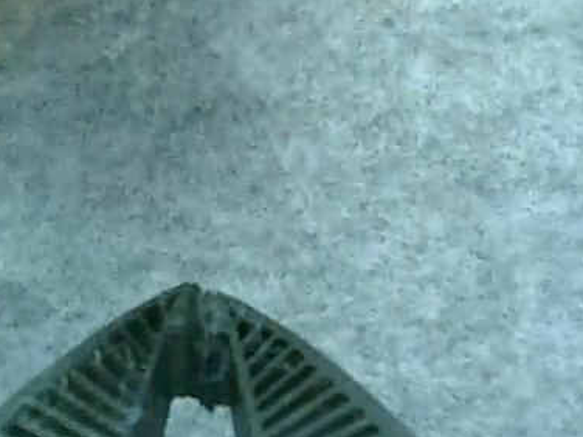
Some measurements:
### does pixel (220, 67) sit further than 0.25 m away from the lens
nope

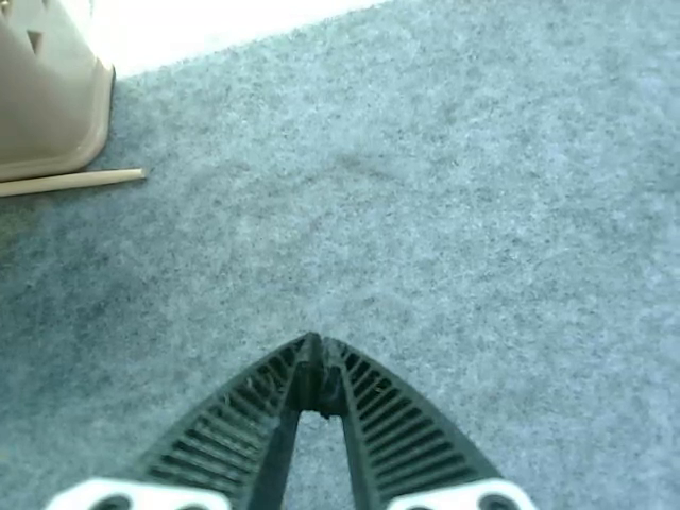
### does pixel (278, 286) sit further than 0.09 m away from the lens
yep

